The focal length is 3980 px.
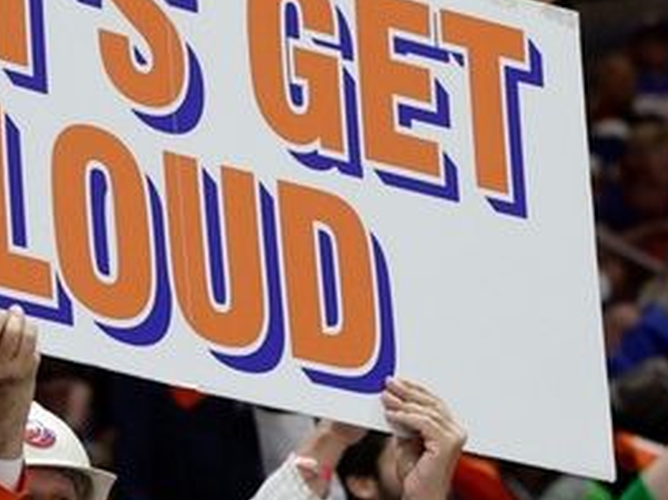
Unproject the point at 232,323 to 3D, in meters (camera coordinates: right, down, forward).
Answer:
(-0.13, 0.10, 5.24)

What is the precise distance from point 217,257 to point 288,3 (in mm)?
443

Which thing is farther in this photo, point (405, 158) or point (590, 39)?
point (590, 39)

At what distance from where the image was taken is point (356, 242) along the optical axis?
5.47 metres

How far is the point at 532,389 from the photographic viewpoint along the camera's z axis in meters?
5.63

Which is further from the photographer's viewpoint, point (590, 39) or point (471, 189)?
point (590, 39)

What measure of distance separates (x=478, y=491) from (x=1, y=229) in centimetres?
431

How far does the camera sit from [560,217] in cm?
576

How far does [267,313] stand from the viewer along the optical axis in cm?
531

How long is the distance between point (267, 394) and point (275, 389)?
3 cm

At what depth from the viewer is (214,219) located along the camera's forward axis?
5.29m

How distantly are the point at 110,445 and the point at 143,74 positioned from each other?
5545mm

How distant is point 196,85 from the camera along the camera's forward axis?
5.34 metres

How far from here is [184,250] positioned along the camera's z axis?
522 centimetres

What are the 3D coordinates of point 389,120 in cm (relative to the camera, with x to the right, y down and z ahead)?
(8, -18, 559)

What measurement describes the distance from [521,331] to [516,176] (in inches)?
9.8

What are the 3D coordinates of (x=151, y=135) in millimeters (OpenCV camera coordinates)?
(-241, -151, 5241)

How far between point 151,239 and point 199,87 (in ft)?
0.90

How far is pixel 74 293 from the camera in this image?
16.5 feet

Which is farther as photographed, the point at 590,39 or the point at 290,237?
the point at 590,39

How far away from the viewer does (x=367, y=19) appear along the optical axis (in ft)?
18.4
